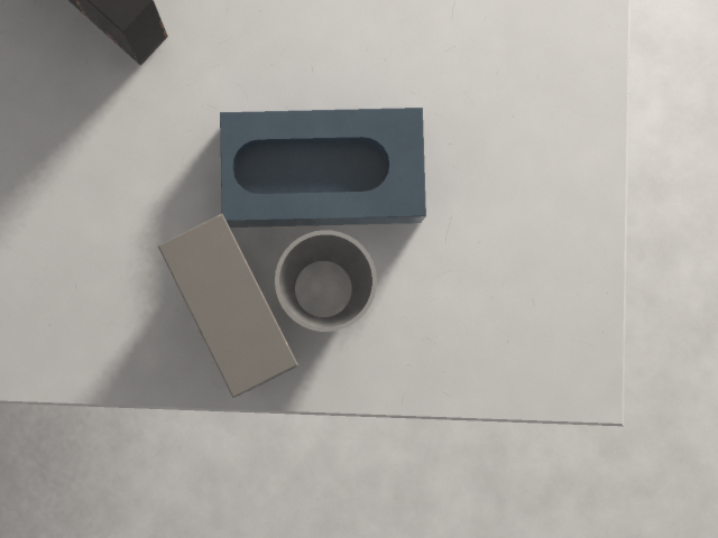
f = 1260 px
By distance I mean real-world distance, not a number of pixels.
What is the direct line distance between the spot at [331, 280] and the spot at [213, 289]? roughly 0.20 meters
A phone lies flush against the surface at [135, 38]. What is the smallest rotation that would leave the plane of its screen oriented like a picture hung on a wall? roughly 0 degrees
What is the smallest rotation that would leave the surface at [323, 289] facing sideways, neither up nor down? roughly 90 degrees
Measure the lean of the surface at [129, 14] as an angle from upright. roughly 89 degrees
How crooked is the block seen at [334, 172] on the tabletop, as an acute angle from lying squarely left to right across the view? roughly 2 degrees
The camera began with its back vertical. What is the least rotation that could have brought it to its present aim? roughly 85 degrees
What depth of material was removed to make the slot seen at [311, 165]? roughly 0.02 meters
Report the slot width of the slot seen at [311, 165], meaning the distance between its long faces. roughly 0.04 meters
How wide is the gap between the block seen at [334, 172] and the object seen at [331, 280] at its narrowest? roughly 0.02 meters
